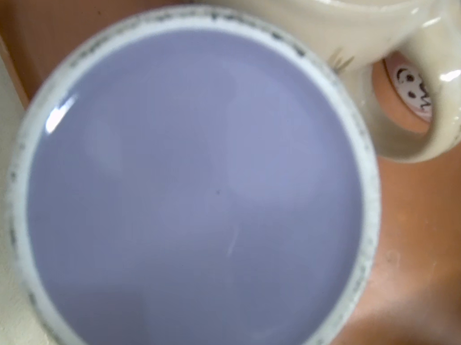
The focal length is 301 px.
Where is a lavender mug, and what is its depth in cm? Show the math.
Pixel: (192, 204)
Edge pixels: (33, 307), (352, 104)
Size in the image = sqrt((352 - 33)^2 + (307 - 104)^2) = 378 px
True size ≈ 7.2 cm
Depth = focal length * true size / size in the image = 301 * 7.2 / 378 = 5.7 cm
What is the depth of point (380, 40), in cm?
8.1
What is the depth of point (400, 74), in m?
0.136
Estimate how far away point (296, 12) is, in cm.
7.4
